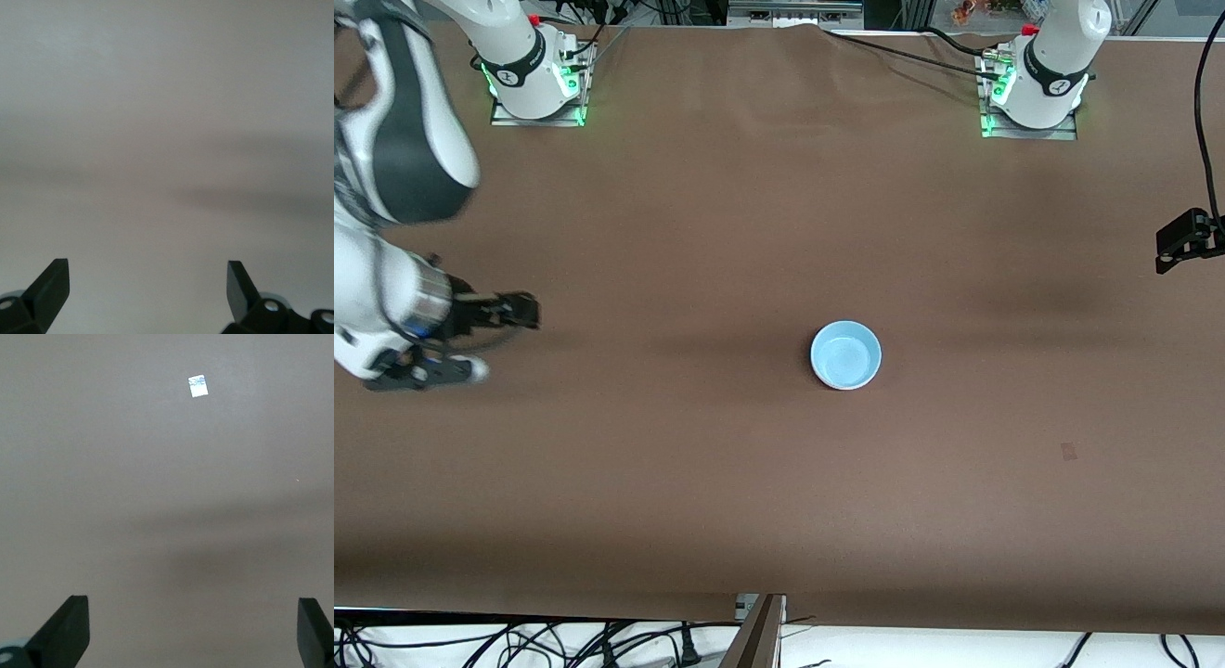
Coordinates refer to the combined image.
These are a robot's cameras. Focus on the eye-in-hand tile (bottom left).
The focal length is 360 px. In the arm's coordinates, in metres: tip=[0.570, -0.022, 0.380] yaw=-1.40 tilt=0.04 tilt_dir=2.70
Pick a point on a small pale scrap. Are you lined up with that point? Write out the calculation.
Small pale scrap: pixel (199, 387)
Going straight down, the gripper lands at: (216, 480)
Offset right in the picture ≈ -0.024 m
Offset up in the picture ≈ 0.141 m
Picture right, in the arm's axes = (cos(yaw), sin(yaw)) = (cos(-1.40), sin(-1.40)) = (0.170, -0.985)
Picture up, in the arm's axes = (-sin(yaw), cos(yaw)) = (0.985, 0.170)
Move = offset right × picture right + offset up × picture up = -0.024 × (0.170, -0.985) + 0.141 × (0.985, 0.170) = (0.135, 0.048) m
New position = tip + move = (0.570, -0.022) + (0.135, 0.048) = (0.705, 0.026) m
Length of the move = √(0.135² + 0.048²) = 0.143 m
Lined up (within 0.02 m)? 0.143 ≥ 0.02, so no
